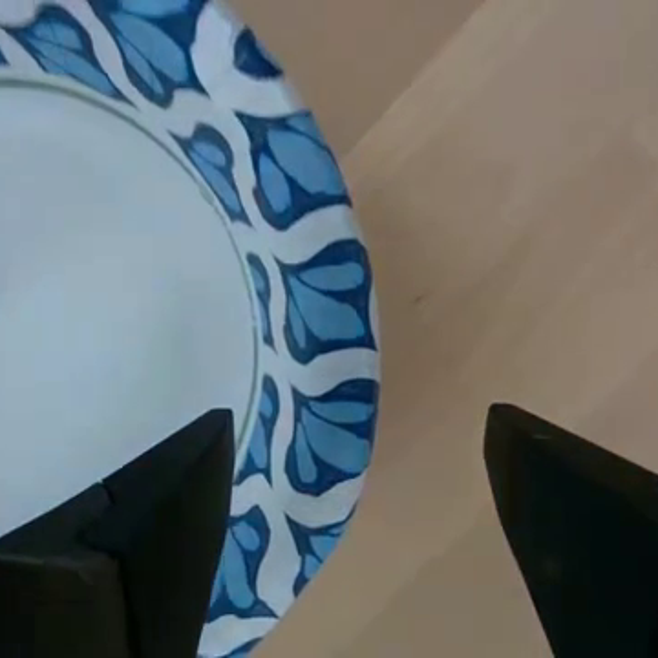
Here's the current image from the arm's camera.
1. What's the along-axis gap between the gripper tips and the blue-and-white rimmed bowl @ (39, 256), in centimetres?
5.2 cm
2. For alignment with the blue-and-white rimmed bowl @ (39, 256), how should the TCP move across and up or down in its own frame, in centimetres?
Left: 7.8 cm / up: 2.3 cm
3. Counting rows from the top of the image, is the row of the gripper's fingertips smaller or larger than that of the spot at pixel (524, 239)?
Larger
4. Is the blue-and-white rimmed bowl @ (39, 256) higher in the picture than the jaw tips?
Yes
